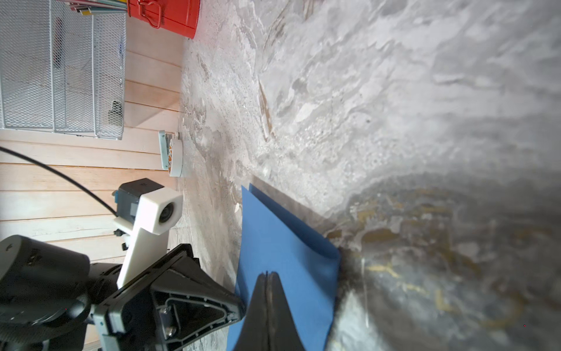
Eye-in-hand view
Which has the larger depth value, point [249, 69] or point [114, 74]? Point [114, 74].
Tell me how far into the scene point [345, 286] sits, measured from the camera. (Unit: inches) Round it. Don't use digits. Four inches.
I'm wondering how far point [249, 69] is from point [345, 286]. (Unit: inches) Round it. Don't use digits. Seven inches.
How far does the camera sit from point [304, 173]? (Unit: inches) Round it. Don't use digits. Five inches.
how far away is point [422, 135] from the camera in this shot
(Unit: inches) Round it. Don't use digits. Three inches.
